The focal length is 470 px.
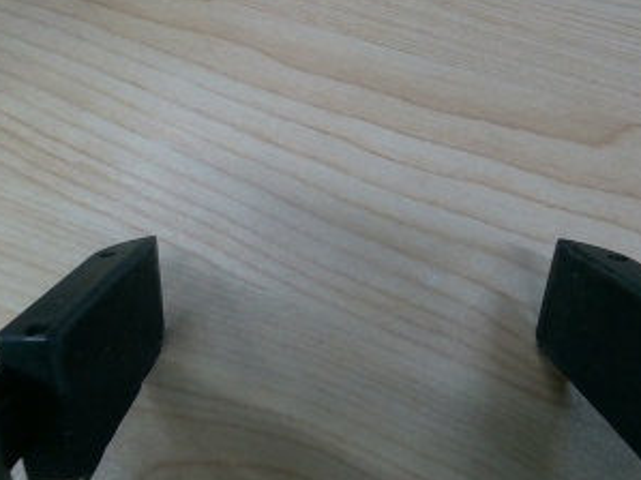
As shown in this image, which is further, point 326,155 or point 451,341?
point 326,155

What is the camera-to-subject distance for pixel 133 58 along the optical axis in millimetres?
139

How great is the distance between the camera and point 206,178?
120mm

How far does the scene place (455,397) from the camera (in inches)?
3.79

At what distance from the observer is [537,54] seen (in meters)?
0.143

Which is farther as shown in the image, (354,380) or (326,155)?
(326,155)

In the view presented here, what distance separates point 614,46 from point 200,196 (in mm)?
133

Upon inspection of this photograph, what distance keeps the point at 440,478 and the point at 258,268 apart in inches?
2.27

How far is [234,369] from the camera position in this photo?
0.322 ft

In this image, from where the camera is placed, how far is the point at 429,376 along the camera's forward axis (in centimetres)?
9.8

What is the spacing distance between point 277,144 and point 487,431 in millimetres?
84

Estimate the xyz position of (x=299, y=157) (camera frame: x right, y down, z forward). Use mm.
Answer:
(-6, -22, 123)

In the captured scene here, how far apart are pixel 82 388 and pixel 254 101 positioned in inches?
3.66

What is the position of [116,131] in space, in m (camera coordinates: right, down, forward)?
(-0.056, -0.030, 0.126)

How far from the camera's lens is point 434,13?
15.1 centimetres

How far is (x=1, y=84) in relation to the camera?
0.134 meters

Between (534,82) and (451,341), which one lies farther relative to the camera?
(534,82)

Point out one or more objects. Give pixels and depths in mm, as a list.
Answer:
- bare wooden table (365,148): 125 mm
